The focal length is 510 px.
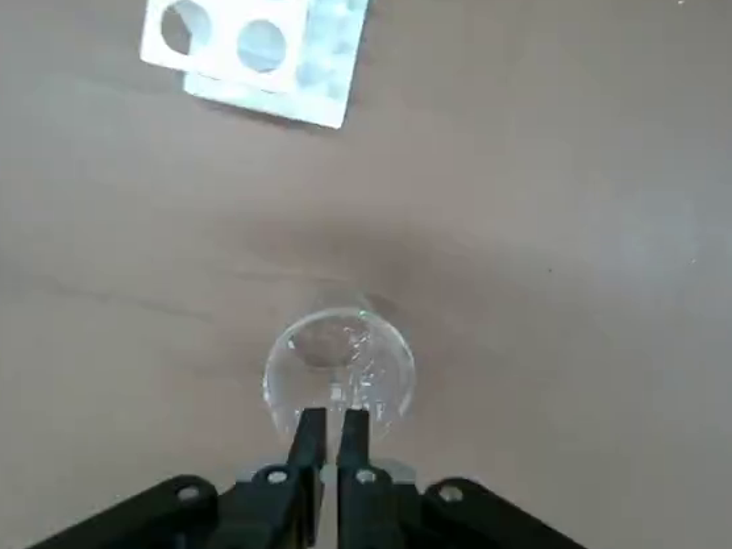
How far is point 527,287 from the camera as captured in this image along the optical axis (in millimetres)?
376

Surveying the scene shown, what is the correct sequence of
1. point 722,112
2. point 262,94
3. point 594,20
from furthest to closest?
point 722,112, point 594,20, point 262,94

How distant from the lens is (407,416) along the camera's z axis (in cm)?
38.1

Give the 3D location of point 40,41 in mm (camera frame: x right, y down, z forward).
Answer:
(-200, -143, 309)

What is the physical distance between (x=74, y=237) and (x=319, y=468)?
27.6cm

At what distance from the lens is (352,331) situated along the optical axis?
0.34m

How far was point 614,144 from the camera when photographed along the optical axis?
0.37m

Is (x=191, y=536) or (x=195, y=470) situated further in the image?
(x=195, y=470)

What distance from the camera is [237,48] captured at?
0.771ft

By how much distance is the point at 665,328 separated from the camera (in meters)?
0.40

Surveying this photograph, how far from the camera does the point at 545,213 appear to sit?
368 mm

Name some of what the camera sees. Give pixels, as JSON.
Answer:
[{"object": "larger glass vessel", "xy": [337, 366]}]

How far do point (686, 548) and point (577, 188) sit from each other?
325 mm

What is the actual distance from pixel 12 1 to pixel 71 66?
4.7 cm

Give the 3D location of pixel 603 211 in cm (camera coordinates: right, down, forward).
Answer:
(17.4, -4.6, 37.3)

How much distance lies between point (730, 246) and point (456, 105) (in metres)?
0.24

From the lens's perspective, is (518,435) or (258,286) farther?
(518,435)

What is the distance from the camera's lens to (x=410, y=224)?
0.36 metres
